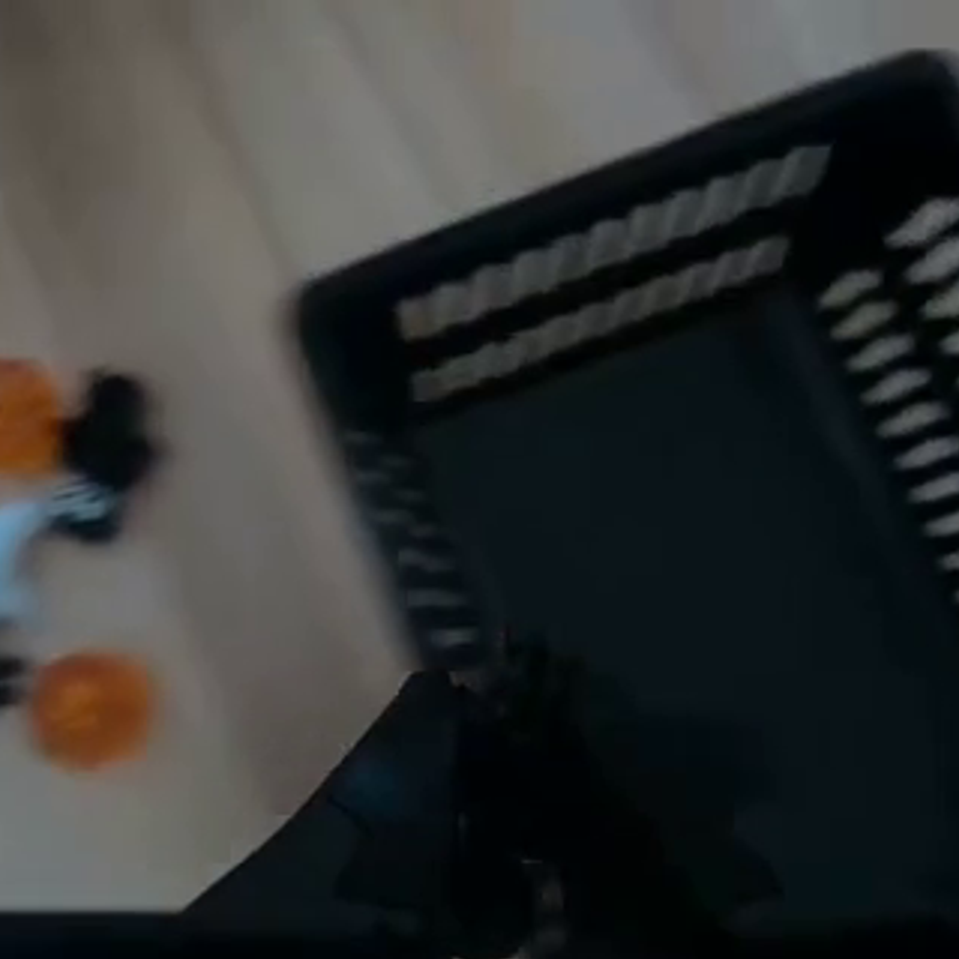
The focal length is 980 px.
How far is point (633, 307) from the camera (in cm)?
18.3
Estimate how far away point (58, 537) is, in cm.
19.8
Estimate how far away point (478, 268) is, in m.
0.15
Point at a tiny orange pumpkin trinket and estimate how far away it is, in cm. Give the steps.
Position in the image: (94, 684)
Edge pixels: (31, 711), (148, 711)
Span in pixels = 148 - 31 = 117 px
Physical span ≈ 2.3 cm
Distance = focal length × physical span / span in pixels = 980 × 2.3 / 117 = 19.3 cm
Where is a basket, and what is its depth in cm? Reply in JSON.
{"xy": [741, 448], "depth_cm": 19.4}
